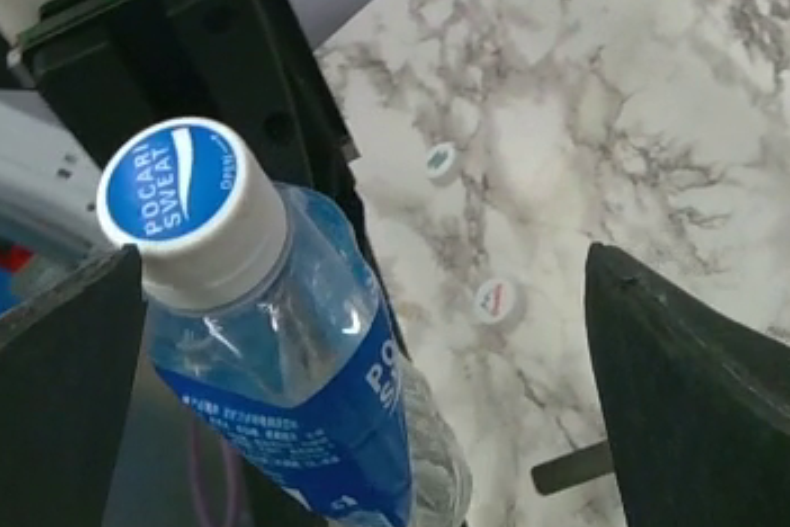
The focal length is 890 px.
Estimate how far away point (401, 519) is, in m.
0.21
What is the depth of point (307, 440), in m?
0.18
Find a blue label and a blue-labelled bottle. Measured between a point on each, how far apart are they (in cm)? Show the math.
Blue label: pixel (172, 181), depth ≈ 15.7 cm
Blue-labelled bottle: pixel (271, 338), depth ≈ 17.4 cm
Difference across the image ≈ 3.5 cm
Depth difference = 17.4 - 15.7 = 1.7 cm
Distance = sqrt(difference across the image^2 + depth difference^2) = sqrt(3.5^2 + 1.7^2) = 3.9 cm
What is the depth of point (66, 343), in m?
0.11
